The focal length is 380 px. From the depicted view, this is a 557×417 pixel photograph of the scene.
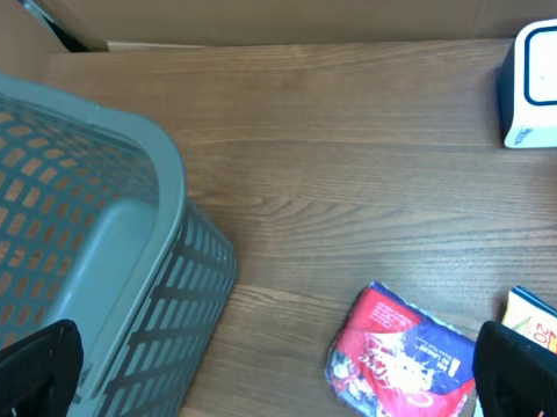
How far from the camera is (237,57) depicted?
24.16 inches

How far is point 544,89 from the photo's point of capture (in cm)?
41.6

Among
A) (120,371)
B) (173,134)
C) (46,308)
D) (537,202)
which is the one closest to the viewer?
(120,371)

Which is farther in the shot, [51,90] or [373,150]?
[373,150]

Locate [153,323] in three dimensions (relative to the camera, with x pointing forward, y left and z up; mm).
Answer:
(293, 98, -90)

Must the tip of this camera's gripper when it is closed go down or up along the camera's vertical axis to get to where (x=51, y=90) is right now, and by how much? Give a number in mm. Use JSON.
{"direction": "up", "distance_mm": 127}

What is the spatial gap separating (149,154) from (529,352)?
9.20 inches

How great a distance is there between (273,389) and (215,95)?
0.438m

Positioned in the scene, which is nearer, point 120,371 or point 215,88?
point 120,371

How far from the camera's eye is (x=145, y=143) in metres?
0.255

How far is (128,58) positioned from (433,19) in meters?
0.506

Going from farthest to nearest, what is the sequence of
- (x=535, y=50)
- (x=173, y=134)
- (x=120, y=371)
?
(x=173, y=134)
(x=535, y=50)
(x=120, y=371)

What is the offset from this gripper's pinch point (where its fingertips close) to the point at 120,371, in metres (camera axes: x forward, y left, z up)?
(0.171, 0.111, -0.083)

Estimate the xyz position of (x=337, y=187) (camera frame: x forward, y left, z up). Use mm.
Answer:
(512, -79, 29)

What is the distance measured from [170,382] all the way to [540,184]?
476 millimetres

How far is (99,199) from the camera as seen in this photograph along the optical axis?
522mm

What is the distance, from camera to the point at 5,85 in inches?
12.17

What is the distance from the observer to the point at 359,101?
54.1 cm

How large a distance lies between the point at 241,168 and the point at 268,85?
0.464ft

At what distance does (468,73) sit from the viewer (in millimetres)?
515

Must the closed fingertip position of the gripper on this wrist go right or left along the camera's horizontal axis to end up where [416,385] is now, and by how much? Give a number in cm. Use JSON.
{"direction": "right", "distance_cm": 13.8}

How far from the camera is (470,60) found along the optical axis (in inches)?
20.48

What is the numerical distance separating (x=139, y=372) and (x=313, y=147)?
1.183ft

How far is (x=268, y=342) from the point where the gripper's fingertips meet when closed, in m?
0.403

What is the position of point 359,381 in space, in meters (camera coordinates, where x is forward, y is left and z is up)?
(0.385, -0.082, -0.177)

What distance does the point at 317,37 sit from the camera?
0.591 m

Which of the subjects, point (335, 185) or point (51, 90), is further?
point (335, 185)
